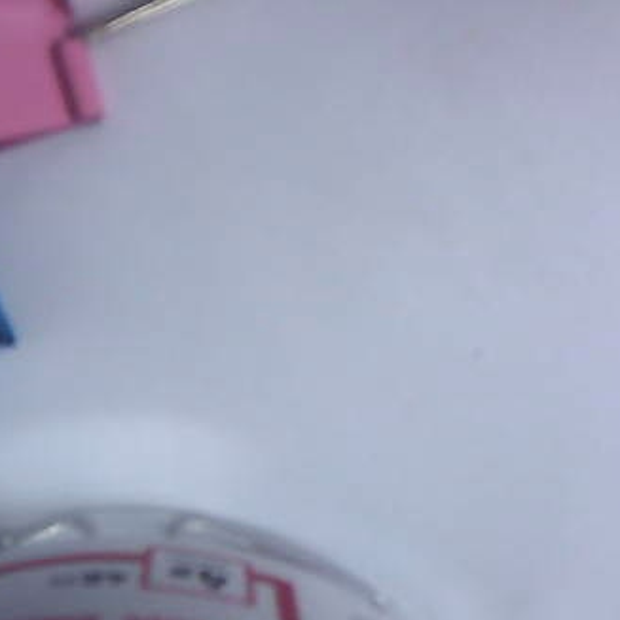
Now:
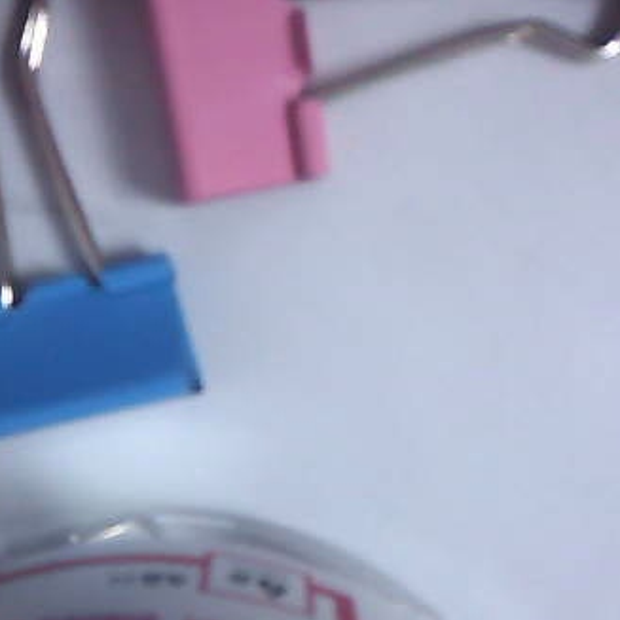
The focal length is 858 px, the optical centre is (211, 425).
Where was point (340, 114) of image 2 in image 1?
[107, 53]
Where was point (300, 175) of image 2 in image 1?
[75, 117]
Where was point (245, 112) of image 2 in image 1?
[6, 56]
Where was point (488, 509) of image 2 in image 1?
[306, 434]
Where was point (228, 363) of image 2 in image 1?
[33, 314]
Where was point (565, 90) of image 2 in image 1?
[324, 13]
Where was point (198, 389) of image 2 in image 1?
[6, 342]
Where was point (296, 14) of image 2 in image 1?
out of view
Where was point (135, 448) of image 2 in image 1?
out of view
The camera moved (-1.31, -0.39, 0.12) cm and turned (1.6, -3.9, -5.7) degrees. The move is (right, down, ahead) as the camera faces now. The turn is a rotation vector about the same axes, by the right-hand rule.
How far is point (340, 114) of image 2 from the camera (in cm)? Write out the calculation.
In image 1: (107, 53)
Lens distortion: small
Without the rotation = (107, 53) rotated by (-1.6, 3.9, 5.7) degrees = (202, 77)
Shift in x = 202 − 340 = -138 px
Pixels from centre = 202 − 211 = -9 px
Depth = (focal length × move right − pixels from centre × move ahead) / shift = (858 × (-1.31) − (-9) × 0.12) / (-138) = (-1123.98 − (-1.08)) / (-138) = -1122.9 / (-138) = 8.1 cm
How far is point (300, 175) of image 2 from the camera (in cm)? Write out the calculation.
In image 1: (75, 117)
Lens distortion: small
Without the rotation = (75, 117) rotated by (-1.6, 3.9, 5.7) degrees = (165, 137)
Shift in x = 165 − 300 = -135 px
Pixels from centre = 165 − 211 = -46 px
Depth = (focal length × move right − pixels from centre × move ahead) / shift = (858 × (-1.31) − (-46) × 0.12) / (-135) = (-1123.98 − (-5.52)) / (-135) = -1118.46 / (-135) = 8.3 cm
